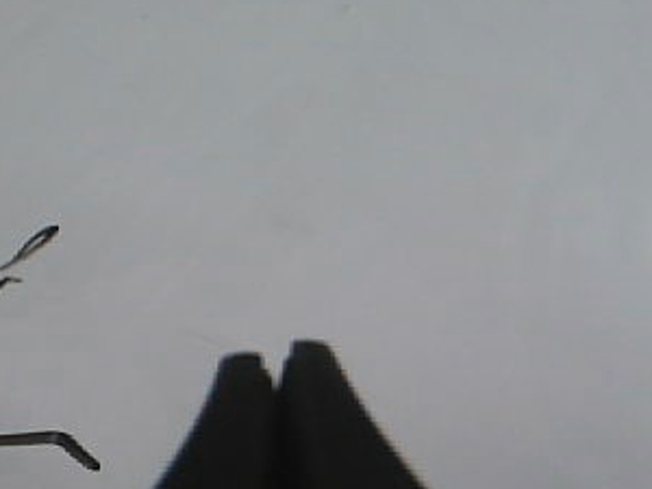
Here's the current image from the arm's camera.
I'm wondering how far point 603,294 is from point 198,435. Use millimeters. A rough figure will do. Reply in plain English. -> About 211 millimeters.
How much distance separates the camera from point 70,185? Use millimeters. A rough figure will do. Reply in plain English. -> Maybe 349 millimeters.
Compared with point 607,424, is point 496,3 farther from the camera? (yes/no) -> yes
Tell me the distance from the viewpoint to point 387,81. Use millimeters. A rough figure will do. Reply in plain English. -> About 332 millimeters.
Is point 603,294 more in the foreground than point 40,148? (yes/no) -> yes
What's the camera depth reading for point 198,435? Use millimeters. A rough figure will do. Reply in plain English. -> Its depth is about 95 millimeters.
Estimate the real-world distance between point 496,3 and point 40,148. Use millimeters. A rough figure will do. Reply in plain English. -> Somewhere around 160 millimeters.
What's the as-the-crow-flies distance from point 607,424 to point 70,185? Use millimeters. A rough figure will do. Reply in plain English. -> I get 182 millimeters.
